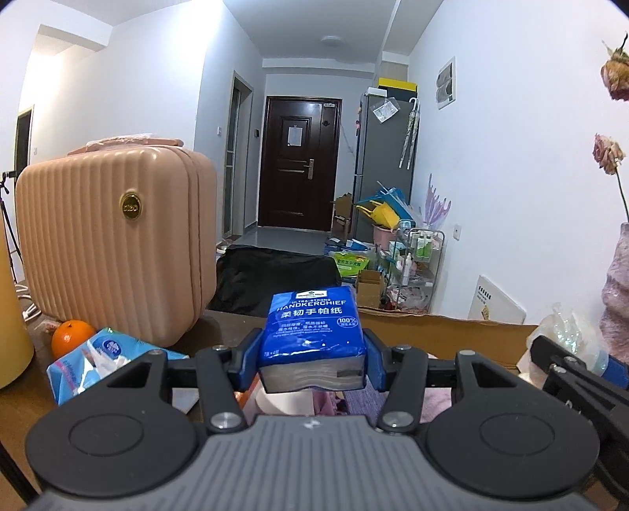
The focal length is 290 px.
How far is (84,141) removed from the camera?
87.99 inches

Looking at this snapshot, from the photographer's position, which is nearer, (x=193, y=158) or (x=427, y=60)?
(x=193, y=158)

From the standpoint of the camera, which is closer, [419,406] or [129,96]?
[419,406]

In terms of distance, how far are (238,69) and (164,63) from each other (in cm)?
108.9

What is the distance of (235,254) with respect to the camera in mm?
1148

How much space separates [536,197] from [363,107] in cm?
214.5

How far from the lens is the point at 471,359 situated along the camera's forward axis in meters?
0.088

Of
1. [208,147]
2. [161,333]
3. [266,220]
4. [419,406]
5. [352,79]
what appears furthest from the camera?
[266,220]

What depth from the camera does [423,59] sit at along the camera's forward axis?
86.11 inches

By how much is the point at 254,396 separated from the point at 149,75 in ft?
9.997

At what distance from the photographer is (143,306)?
28.3cm

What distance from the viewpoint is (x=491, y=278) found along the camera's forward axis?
1.162 meters

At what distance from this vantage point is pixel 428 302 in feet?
6.333

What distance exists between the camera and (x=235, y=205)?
372.1 centimetres

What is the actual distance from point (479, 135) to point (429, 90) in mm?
1143

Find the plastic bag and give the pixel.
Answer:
(566,334)

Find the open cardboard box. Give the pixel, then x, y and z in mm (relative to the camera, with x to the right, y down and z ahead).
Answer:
[452, 334], at (171, 88, 324)

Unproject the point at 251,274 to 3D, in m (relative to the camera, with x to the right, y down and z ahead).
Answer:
(-0.240, 0.046, 1.131)

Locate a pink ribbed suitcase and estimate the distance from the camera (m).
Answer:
[114,244], 0.262 m

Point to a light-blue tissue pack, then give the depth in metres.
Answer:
[106,358], 0.193 metres

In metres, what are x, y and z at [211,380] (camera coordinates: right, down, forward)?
(-0.030, 0.035, 0.079)
